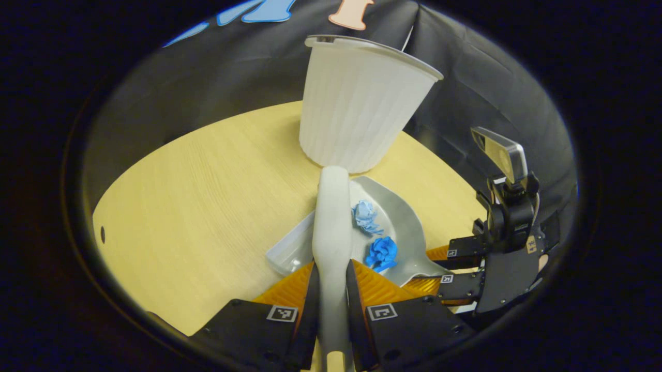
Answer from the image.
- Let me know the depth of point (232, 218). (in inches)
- 9.3 inches
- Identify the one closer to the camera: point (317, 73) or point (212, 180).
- Point (317, 73)
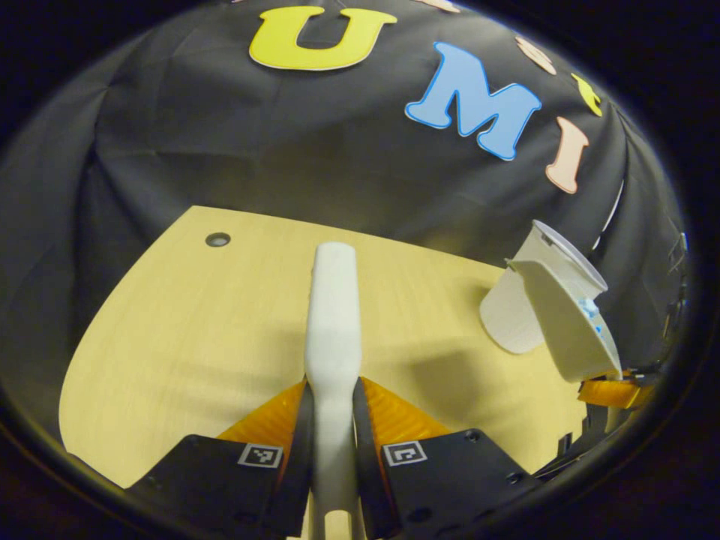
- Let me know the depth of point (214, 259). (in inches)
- 15.7 inches
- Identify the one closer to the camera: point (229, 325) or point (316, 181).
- Point (229, 325)
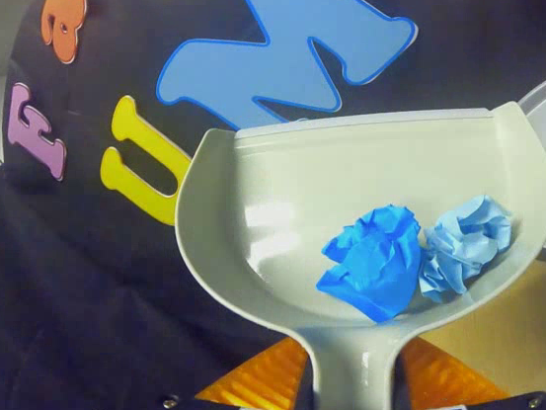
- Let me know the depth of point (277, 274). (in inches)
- 6.5 inches
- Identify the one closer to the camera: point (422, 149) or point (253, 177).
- Point (422, 149)
